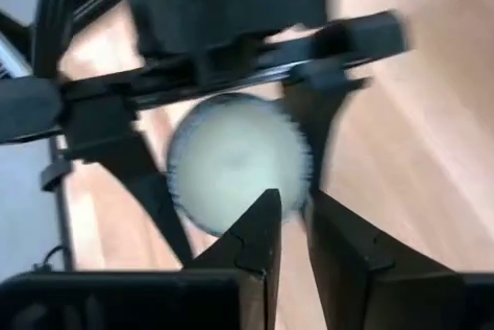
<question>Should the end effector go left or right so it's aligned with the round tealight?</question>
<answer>left</answer>
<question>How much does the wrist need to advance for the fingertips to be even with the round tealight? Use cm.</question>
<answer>around 4.0cm</answer>
